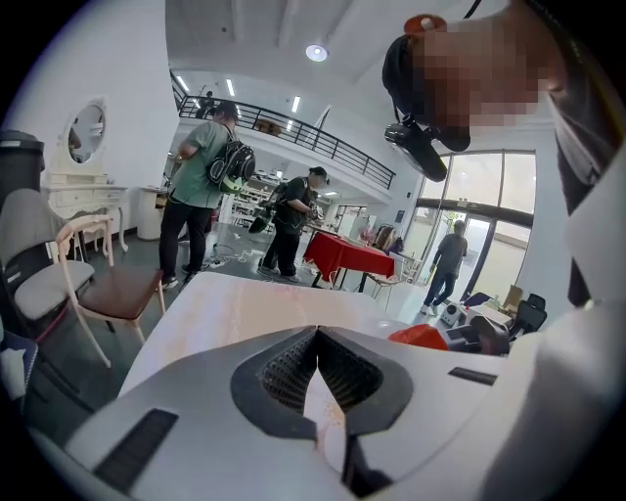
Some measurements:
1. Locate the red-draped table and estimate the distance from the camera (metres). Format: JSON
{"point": [347, 257], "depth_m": 1.33}
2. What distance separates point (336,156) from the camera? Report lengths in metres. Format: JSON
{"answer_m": 4.27}
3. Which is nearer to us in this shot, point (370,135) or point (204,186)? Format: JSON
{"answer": "point (204,186)"}
